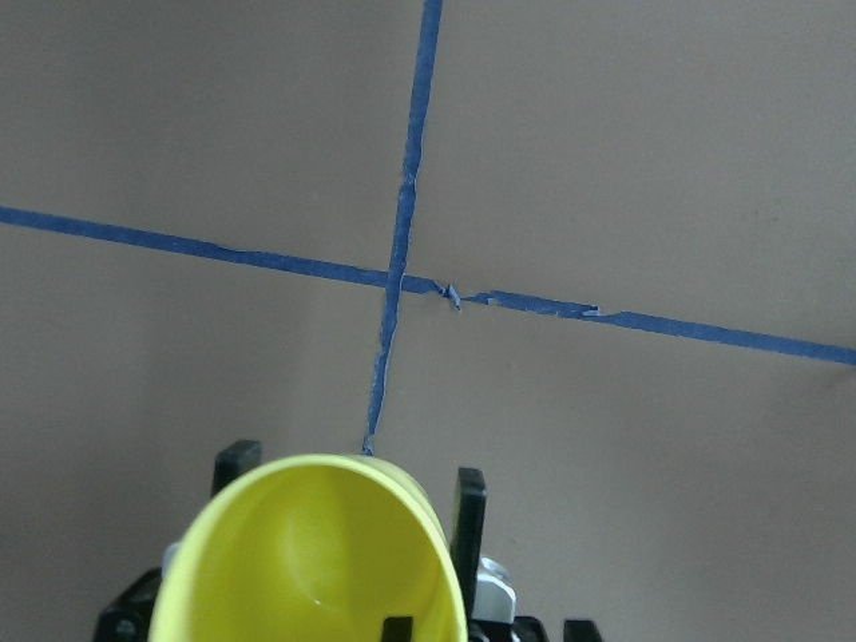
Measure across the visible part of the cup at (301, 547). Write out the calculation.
Actual span ≈ 6.9 cm
Edge pixels: (179, 547), (447, 547)
Apparent span = 447 - 179 = 268 px
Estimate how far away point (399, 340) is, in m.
0.385
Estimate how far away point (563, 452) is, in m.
0.402
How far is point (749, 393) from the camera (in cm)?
38.8
